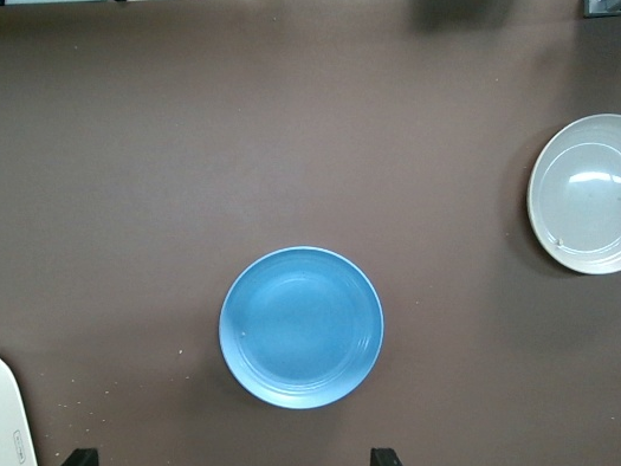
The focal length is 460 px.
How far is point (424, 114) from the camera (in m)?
0.563
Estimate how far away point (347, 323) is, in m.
0.567
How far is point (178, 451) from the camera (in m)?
0.576
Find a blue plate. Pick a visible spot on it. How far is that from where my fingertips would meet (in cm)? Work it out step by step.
Where the fingertips would meet: at (236, 456), depth ≈ 16.4 cm
Blue plate: at (302, 325), depth ≈ 56.6 cm
Ahead = object depth - fingertip depth = 56.6 - 16.4 = 40.2 cm
Right of the fingertips ≈ 5.6 cm
Down from the fingertips ≈ -0.9 cm
Distance = sqrt(ahead^2 + right^2 + down^2) = sqrt(40.2^2 + 5.6^2 + (-0.9)^2) = 40.6 cm
